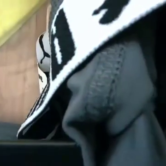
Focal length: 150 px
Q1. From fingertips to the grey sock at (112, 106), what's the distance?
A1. 51 mm

